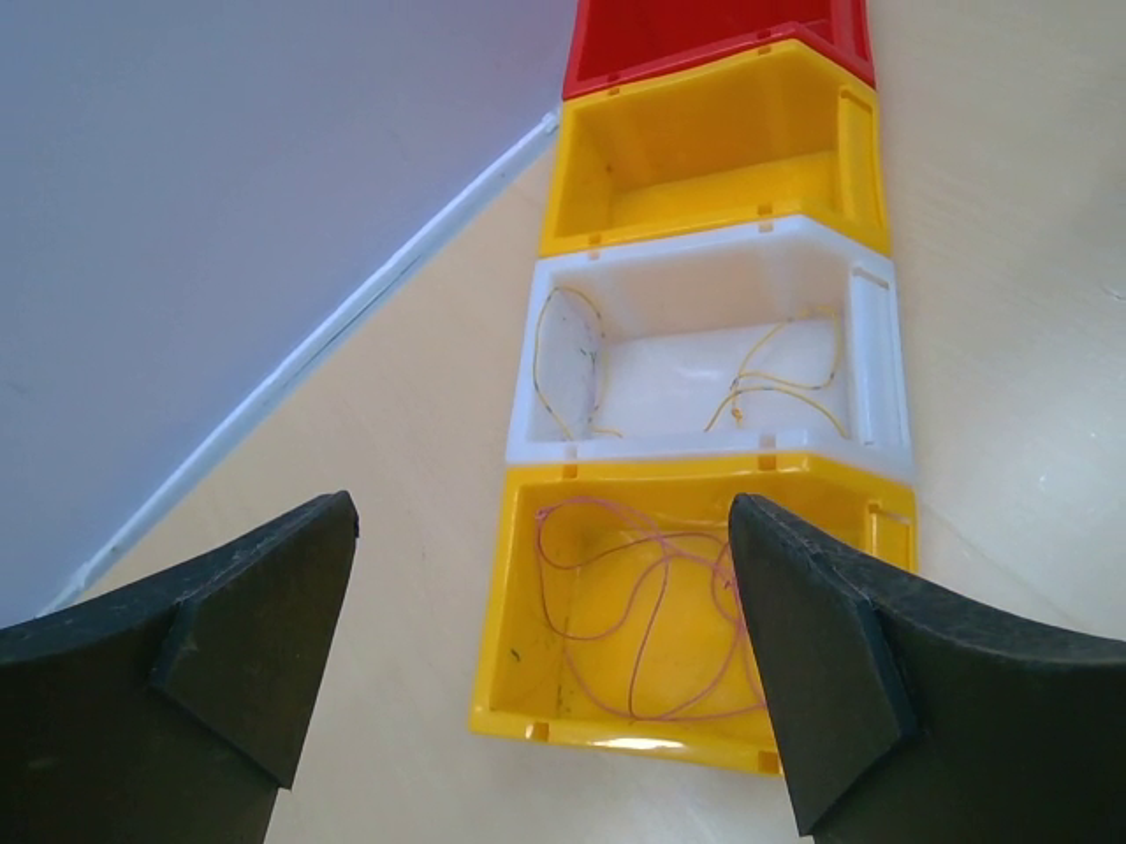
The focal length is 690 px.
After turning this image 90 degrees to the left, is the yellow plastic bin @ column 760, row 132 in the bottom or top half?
top

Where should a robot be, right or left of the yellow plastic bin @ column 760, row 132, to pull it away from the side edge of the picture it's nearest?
left

